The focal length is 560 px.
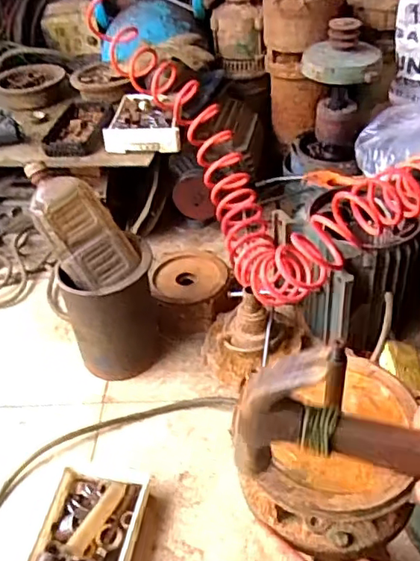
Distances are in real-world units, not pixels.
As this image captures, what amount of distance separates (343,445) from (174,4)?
118.6cm

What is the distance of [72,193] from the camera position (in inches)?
30.32

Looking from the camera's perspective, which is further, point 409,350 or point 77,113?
point 77,113

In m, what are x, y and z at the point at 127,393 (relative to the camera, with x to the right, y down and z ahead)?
(-0.123, 0.168, 0.852)

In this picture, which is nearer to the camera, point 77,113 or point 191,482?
point 191,482

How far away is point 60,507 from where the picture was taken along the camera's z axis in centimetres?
70.2

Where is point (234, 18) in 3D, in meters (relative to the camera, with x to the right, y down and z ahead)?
(0.054, -0.572, 1.212)

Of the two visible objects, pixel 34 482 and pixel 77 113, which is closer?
pixel 34 482

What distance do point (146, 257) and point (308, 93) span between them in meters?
0.564

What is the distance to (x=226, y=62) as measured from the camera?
1254 millimetres

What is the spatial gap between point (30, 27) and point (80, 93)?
56.7 cm

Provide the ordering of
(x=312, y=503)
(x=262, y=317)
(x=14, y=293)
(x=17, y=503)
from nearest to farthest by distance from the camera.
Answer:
(x=312, y=503), (x=17, y=503), (x=262, y=317), (x=14, y=293)

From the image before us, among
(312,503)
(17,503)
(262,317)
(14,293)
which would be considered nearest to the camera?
(312,503)

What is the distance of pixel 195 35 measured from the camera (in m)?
1.182

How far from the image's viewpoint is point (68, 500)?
0.708m

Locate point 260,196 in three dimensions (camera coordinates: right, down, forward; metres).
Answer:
(0.095, -0.157, 1.050)

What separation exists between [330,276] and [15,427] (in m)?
0.508

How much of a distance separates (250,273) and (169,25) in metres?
0.633

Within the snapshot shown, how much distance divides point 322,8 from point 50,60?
0.615m

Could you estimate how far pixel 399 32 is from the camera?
40.47 inches

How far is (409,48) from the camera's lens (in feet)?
3.384

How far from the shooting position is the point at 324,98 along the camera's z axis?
1.123 metres

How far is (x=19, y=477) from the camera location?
2.479ft
